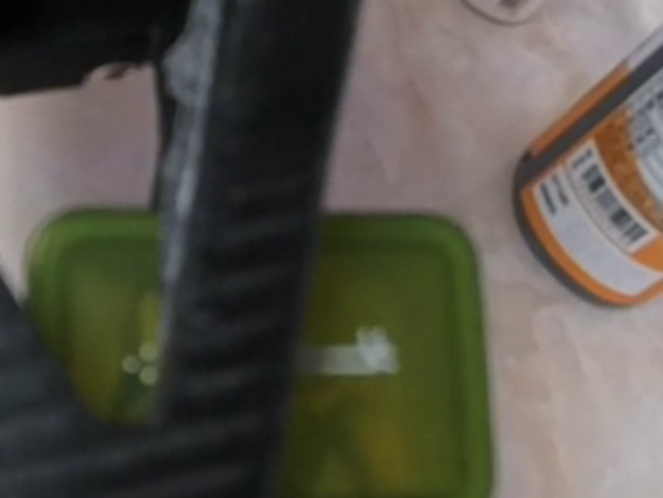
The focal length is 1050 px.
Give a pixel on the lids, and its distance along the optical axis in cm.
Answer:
(391, 356), 9.3 cm

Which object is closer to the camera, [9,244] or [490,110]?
[9,244]

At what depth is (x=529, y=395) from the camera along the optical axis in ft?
0.84

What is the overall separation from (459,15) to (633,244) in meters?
0.09

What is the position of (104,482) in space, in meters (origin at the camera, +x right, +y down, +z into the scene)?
(-0.016, 0.017, 0.073)

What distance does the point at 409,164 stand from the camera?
0.883 ft

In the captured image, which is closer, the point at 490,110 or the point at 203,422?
the point at 203,422

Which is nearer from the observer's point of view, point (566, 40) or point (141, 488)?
point (141, 488)

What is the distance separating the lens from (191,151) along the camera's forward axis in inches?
3.06

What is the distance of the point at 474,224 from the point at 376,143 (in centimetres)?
3.2

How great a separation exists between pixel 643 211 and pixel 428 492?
0.17 meters

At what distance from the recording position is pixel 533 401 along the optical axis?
0.836ft

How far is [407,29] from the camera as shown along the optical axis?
0.29 metres

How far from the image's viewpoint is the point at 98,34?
0.12 meters

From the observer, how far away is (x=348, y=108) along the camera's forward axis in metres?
0.27

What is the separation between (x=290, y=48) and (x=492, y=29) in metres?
0.24

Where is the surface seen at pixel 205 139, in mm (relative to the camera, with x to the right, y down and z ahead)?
(-9, -8, 75)

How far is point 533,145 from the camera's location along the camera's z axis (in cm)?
27.8
